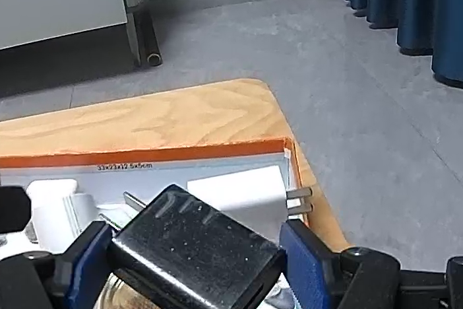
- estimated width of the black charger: 4.2 cm
